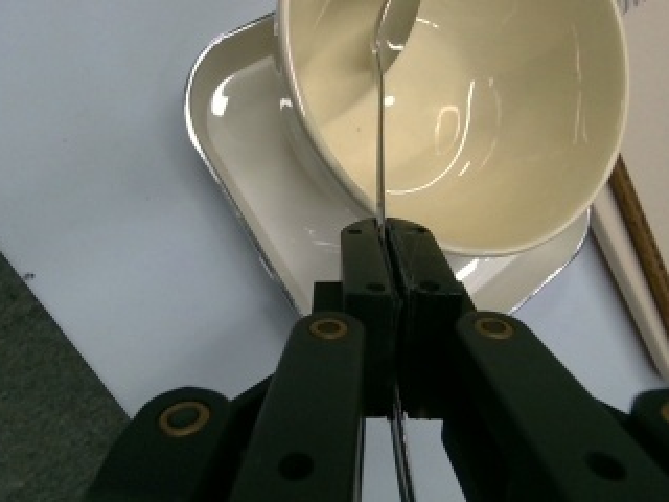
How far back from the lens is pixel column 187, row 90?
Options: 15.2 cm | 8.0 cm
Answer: 15.2 cm
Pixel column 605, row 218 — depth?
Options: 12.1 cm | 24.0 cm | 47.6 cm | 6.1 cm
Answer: 24.0 cm
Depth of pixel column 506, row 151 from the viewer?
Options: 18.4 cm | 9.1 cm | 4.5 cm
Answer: 18.4 cm
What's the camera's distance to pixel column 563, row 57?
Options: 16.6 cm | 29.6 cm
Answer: 16.6 cm
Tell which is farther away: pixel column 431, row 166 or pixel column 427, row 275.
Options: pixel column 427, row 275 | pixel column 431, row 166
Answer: pixel column 431, row 166
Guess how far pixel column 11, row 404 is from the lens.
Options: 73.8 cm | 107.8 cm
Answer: 73.8 cm
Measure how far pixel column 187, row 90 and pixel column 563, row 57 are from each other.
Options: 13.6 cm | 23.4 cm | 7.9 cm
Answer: 13.6 cm
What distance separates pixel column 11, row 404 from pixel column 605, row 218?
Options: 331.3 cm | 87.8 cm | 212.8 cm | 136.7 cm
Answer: 87.8 cm
